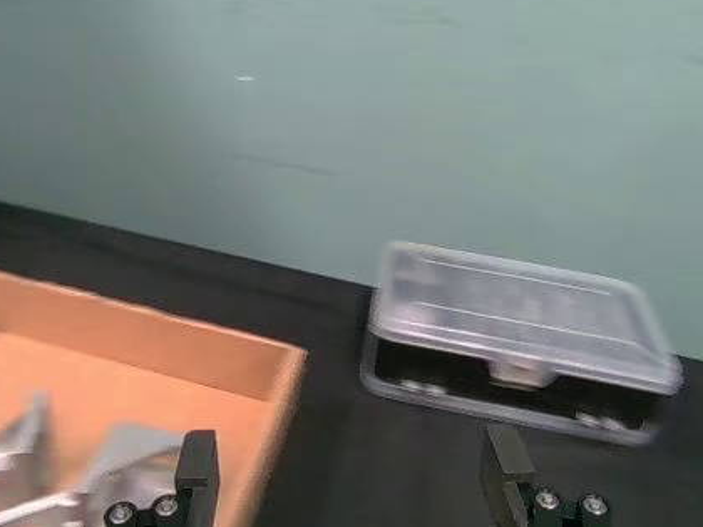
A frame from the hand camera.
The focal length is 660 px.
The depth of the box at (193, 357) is 34.8 cm.
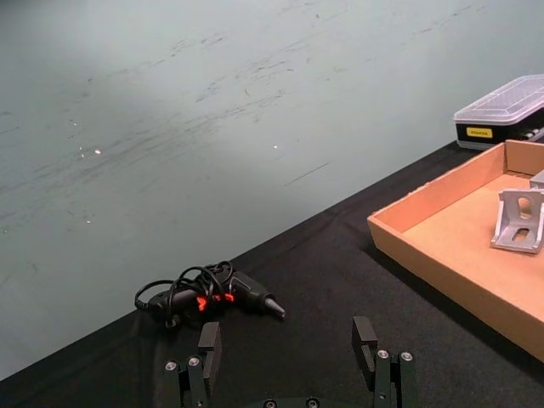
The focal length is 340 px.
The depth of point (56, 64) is 55.6 cm.
